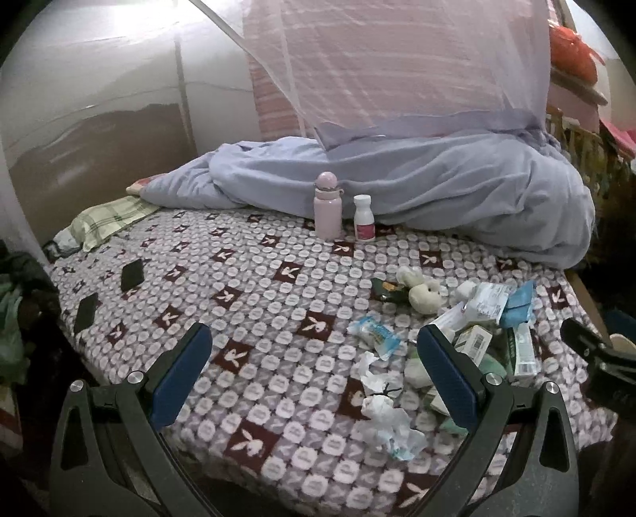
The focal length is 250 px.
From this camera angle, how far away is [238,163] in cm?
78.4

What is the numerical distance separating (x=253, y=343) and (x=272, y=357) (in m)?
0.05

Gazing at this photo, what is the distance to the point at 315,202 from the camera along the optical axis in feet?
1.89

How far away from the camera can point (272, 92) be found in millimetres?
1389

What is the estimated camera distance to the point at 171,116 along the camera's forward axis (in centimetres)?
142.9

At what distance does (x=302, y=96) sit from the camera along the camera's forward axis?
1.510 ft

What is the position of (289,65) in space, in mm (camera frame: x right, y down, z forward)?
(-51, -398, 385)

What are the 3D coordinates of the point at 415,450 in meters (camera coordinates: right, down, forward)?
(0.107, 0.203, 0.186)

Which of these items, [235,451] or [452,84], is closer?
[235,451]

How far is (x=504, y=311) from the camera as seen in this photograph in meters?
0.26

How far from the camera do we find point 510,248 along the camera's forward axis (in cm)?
41.3

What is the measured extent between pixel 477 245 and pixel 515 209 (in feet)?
0.46

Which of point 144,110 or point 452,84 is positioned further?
point 144,110

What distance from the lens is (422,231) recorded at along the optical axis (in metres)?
0.56

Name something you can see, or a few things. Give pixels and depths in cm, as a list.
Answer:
- blue-white wrapper [376,336]: 32.6 cm
- blue duvet [437,191]: 45.1 cm
- pink bottle [328,207]: 56.4 cm
- patterned bed cover [254,278]: 50.2 cm

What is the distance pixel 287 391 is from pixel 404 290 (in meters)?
0.24

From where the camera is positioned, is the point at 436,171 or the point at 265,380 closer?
the point at 265,380

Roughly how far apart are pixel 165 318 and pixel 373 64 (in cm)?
70.6
